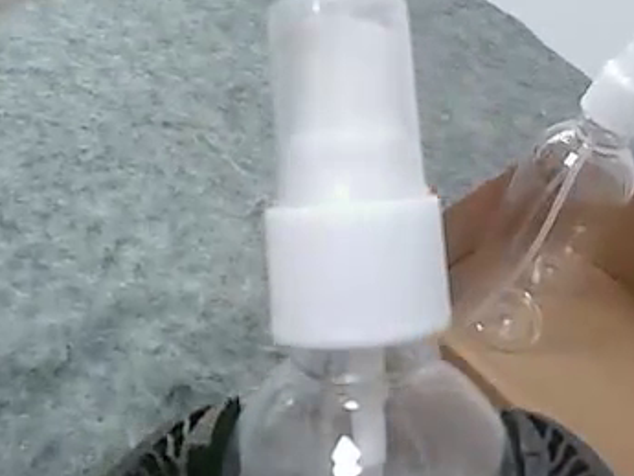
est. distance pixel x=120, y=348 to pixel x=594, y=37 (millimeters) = 358
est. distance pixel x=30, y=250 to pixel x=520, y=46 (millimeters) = 325
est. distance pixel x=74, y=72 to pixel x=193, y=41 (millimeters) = 67
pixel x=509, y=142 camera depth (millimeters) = 436
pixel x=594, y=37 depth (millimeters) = 509
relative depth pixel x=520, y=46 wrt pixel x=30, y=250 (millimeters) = 188
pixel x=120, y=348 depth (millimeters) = 302
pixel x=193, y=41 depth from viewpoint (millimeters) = 442
